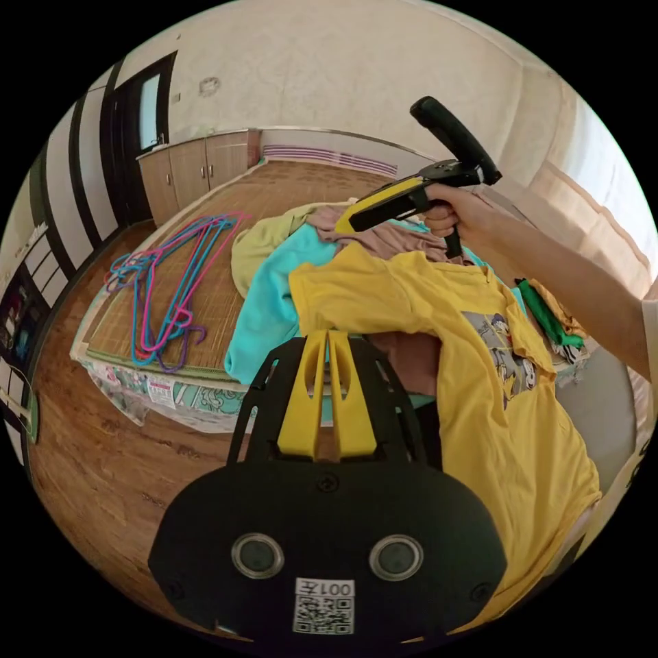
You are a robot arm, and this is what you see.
Which is further into the scene, point (223, 317) or point (284, 415)?
Answer:
Point (223, 317).
From this vantage point, how far off is point (217, 378)?
Answer:
Approx. 232 millimeters.
What distance is point (362, 365) from the camera at?
Answer:
Approx. 94 millimeters.
